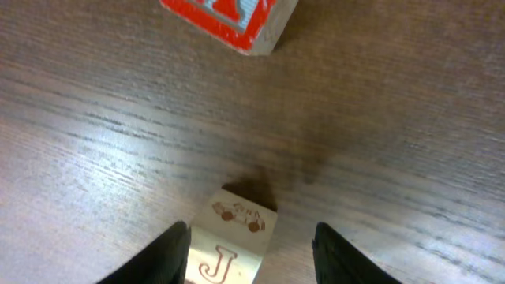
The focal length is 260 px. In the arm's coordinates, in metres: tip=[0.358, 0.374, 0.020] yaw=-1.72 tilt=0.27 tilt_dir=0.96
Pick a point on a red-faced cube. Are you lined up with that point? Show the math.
Red-faced cube: pixel (246, 22)
Spot straight below the gripper: (254, 224)
Gap right in the picture ≈ 0.001 m
Gap up in the picture ≈ 0.072 m
Picture right, in the arm's axes = (cos(yaw), sin(yaw)) = (cos(-1.72), sin(-1.72)) = (-0.149, -0.989)
Picture up, in the arm's axes = (-sin(yaw), cos(yaw)) = (0.989, -0.149)
Move = gap right · picture right + gap up · picture up = 0.001 · (-0.149, -0.989) + 0.072 · (0.989, -0.149) = (0.071, -0.012) m
New position = tip + move = (0.358, 0.374) + (0.071, -0.012) = (0.429, 0.362) m
Length of the move = √(0.071² + (-0.012)²) = 0.072 m
Lined up (within 0.02 m)? 0.072 ≥ 0.02, so no
